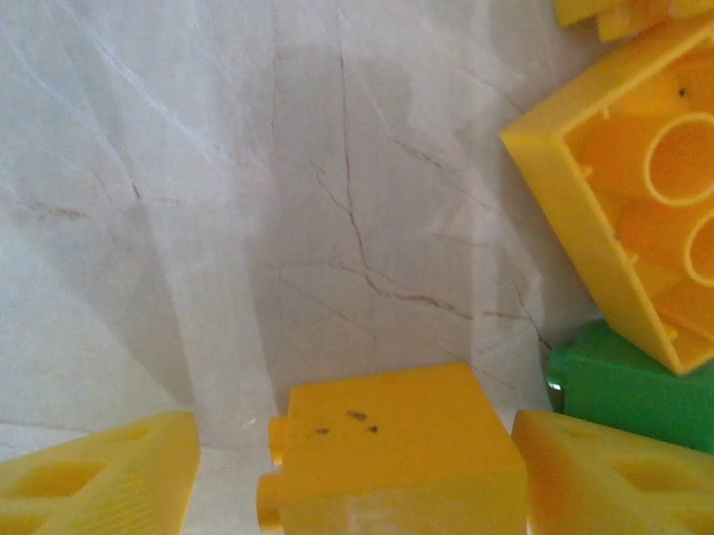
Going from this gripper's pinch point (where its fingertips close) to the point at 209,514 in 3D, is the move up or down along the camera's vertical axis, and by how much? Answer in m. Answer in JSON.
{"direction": "down", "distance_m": 0.023}

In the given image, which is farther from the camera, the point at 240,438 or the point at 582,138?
the point at 240,438

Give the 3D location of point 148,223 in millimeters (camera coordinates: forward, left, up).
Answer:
(82, 38, 9)

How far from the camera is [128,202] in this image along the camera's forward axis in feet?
0.266

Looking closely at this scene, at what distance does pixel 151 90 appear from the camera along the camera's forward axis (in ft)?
0.248

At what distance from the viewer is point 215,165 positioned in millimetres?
80

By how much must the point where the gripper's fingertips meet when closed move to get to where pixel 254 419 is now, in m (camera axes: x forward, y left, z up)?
(0.004, 0.022, 0.002)

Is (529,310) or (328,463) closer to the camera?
(328,463)

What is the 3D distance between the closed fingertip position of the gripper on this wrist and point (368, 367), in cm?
1.4

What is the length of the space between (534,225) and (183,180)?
2.68 inches

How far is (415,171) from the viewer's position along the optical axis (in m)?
0.082

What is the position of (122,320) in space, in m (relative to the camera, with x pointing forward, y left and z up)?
(0.088, 0.046, -0.010)

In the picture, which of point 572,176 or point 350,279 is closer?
point 572,176

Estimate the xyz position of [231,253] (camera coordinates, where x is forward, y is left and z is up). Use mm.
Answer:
(85, 23, 3)

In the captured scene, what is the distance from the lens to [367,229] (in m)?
0.085

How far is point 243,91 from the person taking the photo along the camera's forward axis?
0.077m

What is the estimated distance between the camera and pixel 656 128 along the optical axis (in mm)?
61

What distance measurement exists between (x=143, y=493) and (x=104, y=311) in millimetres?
36

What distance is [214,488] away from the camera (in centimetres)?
10.1

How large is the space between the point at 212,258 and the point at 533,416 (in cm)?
6.9

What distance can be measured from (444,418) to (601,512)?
27mm

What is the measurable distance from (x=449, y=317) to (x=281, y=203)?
0.136 feet

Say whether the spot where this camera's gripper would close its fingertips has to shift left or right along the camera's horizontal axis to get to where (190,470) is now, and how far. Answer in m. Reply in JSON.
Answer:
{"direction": "left", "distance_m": 0.034}

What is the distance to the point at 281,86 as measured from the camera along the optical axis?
0.077m

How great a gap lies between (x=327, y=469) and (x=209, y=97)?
66mm
